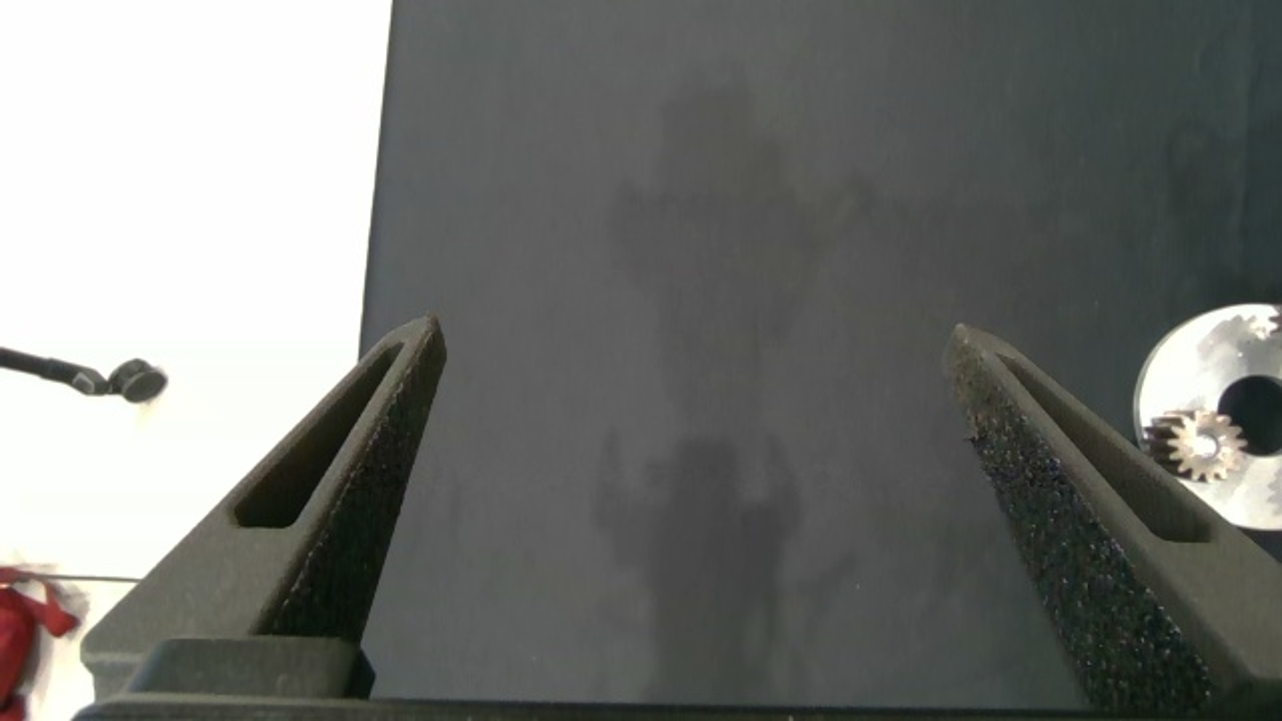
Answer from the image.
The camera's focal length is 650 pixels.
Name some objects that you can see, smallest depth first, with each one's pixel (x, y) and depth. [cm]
- small metal gear: [1194, 445]; 39.1 cm
- silver metal disc: [1192, 369]; 41.5 cm

